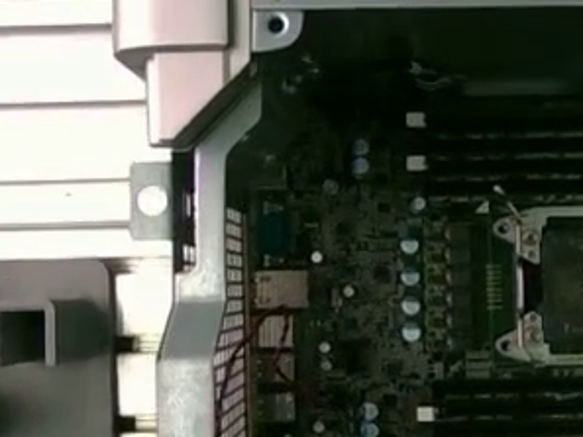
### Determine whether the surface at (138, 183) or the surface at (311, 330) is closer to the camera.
surface at (138, 183)

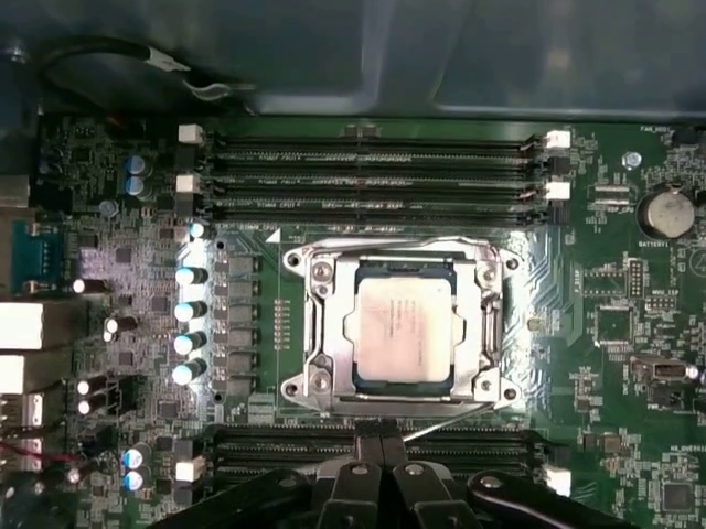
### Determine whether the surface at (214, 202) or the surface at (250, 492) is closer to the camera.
surface at (250, 492)

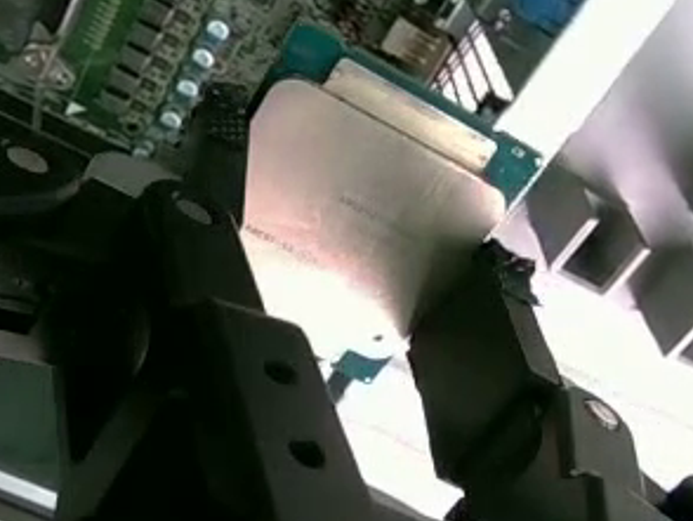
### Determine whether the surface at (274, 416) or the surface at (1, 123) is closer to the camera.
surface at (274, 416)

